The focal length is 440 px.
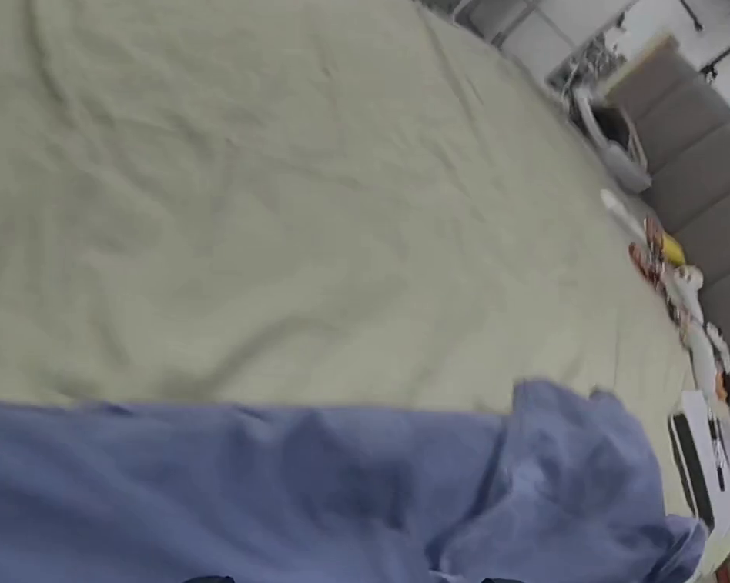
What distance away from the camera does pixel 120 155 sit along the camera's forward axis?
21.5 centimetres

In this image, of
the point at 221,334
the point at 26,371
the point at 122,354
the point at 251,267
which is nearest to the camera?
the point at 26,371

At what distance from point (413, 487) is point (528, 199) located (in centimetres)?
40.2

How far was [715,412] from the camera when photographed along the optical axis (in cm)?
57.2

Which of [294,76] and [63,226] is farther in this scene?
[294,76]

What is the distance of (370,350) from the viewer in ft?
0.758

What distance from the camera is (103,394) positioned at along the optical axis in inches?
5.75

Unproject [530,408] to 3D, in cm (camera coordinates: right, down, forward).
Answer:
(9.4, 6.3, 22.8)

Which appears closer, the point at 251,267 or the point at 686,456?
the point at 251,267

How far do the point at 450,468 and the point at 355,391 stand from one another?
2.35 inches

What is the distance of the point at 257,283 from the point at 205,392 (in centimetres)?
6.6

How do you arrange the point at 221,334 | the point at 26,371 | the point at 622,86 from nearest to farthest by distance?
the point at 26,371 < the point at 221,334 < the point at 622,86

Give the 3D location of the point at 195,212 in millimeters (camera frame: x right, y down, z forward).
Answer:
(-88, -44, 220)

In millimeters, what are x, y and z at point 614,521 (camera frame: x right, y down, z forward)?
(148, 125, 202)

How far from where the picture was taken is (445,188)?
380 millimetres

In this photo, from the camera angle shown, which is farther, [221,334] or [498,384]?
[498,384]

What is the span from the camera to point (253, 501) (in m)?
0.146

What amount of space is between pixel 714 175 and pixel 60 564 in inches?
46.83

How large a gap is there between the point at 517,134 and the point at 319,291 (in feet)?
1.667

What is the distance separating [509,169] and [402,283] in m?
0.309

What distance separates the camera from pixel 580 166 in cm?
73.7

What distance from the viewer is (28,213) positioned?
6.61 inches

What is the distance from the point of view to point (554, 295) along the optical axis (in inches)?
15.56
